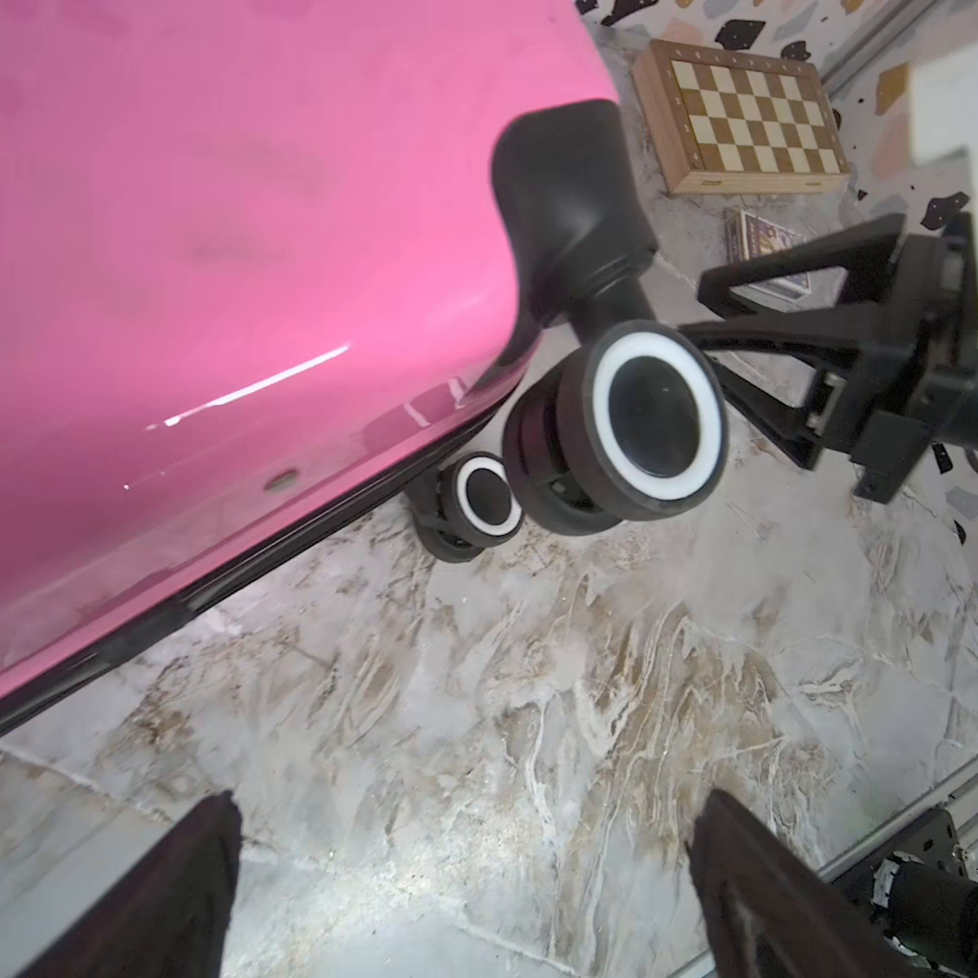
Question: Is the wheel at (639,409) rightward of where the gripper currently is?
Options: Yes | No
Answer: Yes

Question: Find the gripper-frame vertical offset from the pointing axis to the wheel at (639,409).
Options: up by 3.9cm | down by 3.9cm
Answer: up by 3.9cm

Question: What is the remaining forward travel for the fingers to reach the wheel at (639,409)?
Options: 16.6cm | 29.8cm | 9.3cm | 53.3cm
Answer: 9.3cm

